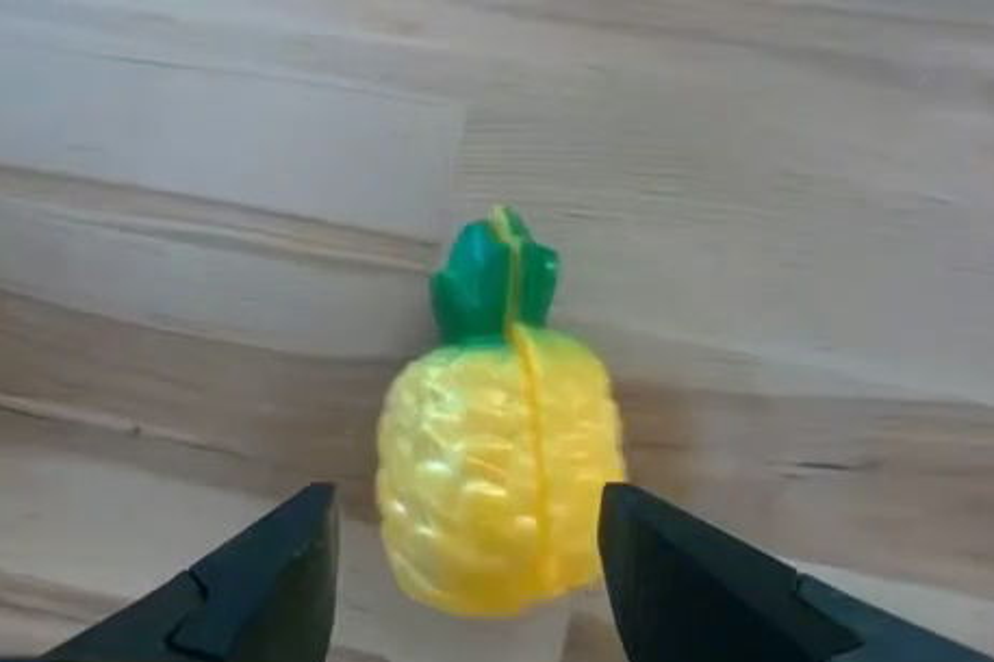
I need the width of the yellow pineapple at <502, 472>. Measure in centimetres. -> 4.5 cm
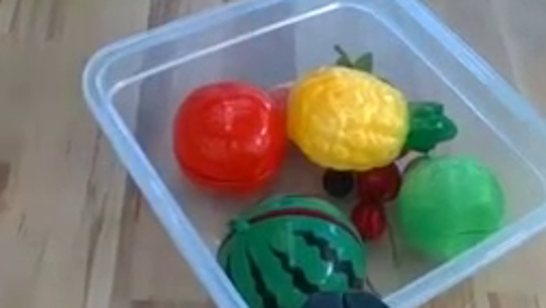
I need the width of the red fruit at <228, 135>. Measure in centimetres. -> 5.6 cm
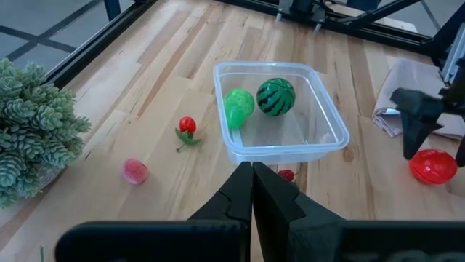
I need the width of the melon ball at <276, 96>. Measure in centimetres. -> 6.0 cm
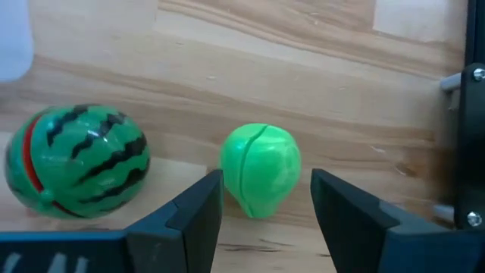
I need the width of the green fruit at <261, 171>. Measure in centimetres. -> 4.8 cm
